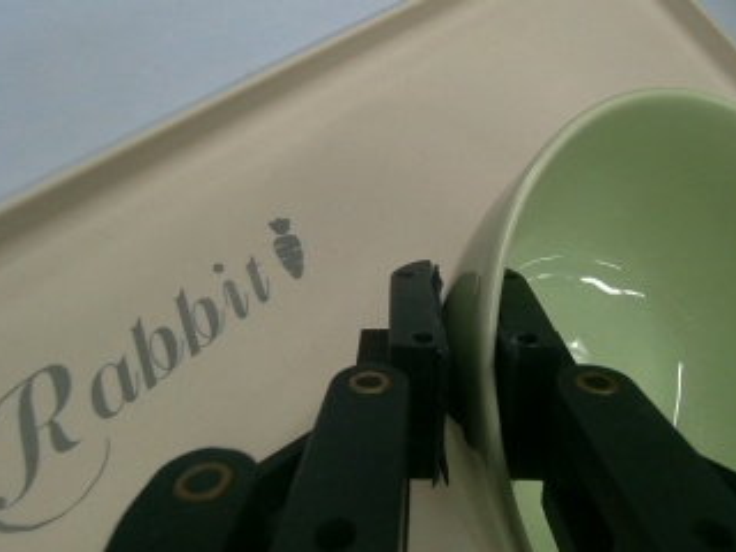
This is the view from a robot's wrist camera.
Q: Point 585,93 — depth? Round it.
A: From where the picture was taken, point 585,93 is about 0.22 m away.
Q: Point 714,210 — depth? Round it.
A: From where the picture was taken, point 714,210 is about 0.11 m away.
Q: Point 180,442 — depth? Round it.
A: From where the picture was taken, point 180,442 is about 0.13 m away.
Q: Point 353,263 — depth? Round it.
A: From where the picture was taken, point 353,263 is about 0.16 m away.
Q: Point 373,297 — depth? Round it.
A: From where the picture was taken, point 373,297 is about 0.16 m away.
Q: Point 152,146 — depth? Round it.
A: From where the picture was taken, point 152,146 is about 0.15 m away.
